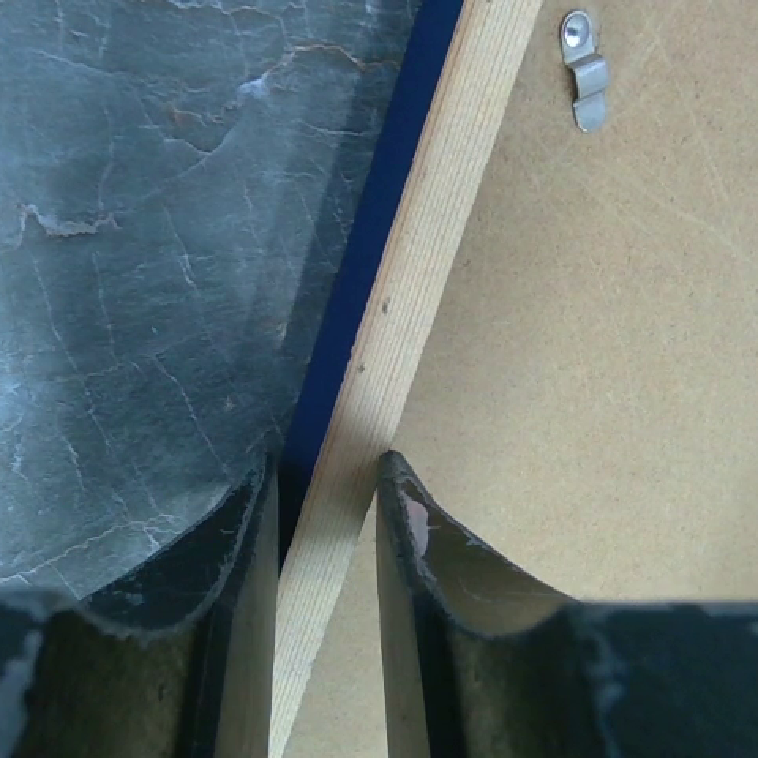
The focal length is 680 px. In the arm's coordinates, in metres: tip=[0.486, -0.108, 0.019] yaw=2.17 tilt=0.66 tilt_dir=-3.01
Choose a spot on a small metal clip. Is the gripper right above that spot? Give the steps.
Small metal clip: pixel (589, 70)
Spot straight below the gripper: (328, 466)
Offset right in the picture ≈ 0.054 m
Offset up in the picture ≈ 0.082 m
Picture right, in the arm's axes = (cos(yaw), sin(yaw)) = (cos(2.17), sin(2.17)) = (-0.564, 0.826)
Picture up, in the arm's axes = (-sin(yaw), cos(yaw)) = (-0.826, -0.564)
Move = offset right * picture right + offset up * picture up = 0.054 * (-0.564, 0.826) + 0.082 * (-0.826, -0.564) = (-0.098, -0.002) m
New position = tip + move = (0.486, -0.108) + (-0.098, -0.002) = (0.388, -0.110) m
Length of the move = sqrt((-0.098)^2 + (-0.002)^2) = 0.098 m
Lined up (within 0.02 m)? 0.098 >= 0.02, so no
